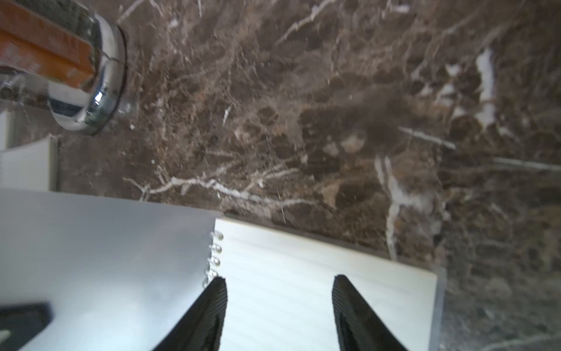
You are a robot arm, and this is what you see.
What's the forward offset of the lined page at (279, 268) from the fingertips along the tool axis? (in cm) Round it.
Answer: 4 cm
